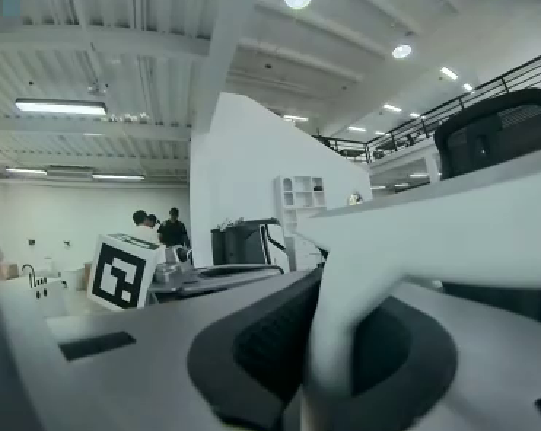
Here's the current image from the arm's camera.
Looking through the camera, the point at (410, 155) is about 5.07 meters away.
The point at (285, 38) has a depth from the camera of 4.35 meters.
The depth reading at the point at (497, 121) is 0.23 meters.
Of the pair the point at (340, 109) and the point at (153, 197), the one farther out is the point at (340, 109).
